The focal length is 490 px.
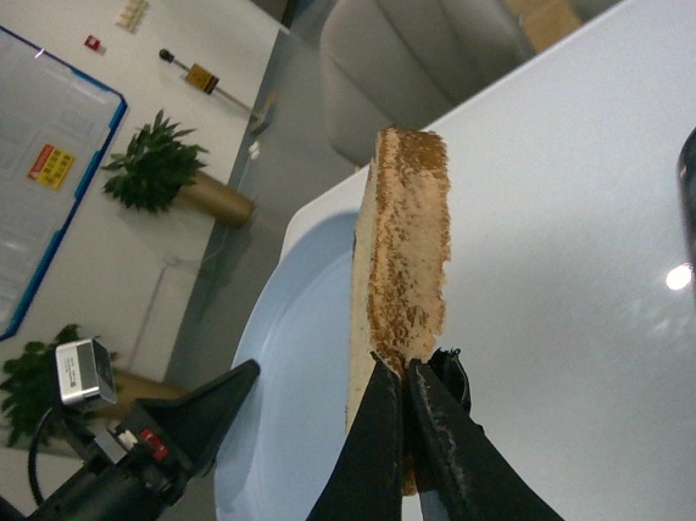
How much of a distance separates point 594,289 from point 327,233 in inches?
12.28

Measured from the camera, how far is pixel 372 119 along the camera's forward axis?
1.053m

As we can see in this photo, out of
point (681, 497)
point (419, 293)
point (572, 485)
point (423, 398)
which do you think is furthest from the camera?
point (572, 485)

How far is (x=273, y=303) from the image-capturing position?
340mm

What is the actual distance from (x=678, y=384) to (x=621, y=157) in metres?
0.242

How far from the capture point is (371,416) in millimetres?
79

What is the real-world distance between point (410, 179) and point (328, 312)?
0.198 metres

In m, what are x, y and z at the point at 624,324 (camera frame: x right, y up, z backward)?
(0.251, -0.058, -0.441)

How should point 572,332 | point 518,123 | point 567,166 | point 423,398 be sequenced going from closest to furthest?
1. point 423,398
2. point 572,332
3. point 567,166
4. point 518,123

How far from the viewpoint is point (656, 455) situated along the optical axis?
15.06 inches

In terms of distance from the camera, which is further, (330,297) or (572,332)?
(572,332)

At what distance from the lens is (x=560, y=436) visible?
446mm

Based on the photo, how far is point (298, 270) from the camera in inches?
12.87

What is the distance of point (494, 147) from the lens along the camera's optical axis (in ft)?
2.198

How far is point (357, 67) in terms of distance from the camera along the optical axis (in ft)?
3.283

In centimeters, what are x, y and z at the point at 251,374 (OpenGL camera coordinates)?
(-6.6, -7.9, -33.4)

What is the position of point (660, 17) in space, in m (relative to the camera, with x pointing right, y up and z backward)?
(0.351, 0.274, -0.543)

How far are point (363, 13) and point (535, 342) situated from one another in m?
0.725

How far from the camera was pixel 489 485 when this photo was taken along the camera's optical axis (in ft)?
0.214

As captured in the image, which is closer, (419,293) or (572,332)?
(419,293)

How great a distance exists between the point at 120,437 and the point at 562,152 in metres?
0.543

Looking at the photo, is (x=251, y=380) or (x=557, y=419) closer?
(x=251, y=380)

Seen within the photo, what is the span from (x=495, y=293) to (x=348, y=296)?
0.324m
